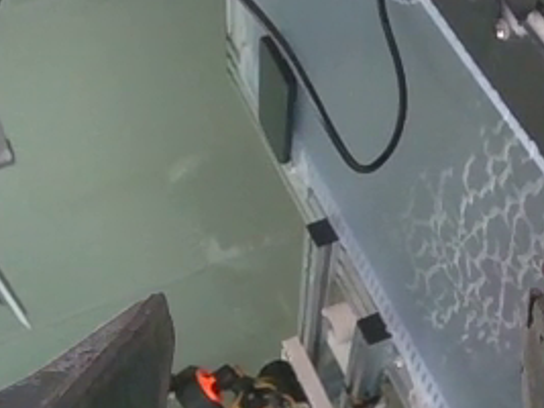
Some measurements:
point (361, 396) vs point (117, 182), which is further away
Options: point (117, 182) | point (361, 396)
point (117, 182)
Tell me the distance between point (155, 351) and point (361, 396).
Options: 1.78 metres | 0.86 metres
0.86 metres
Which is nearest the camera out of point (233, 270) and point (347, 321)?
Options: point (233, 270) | point (347, 321)
point (347, 321)
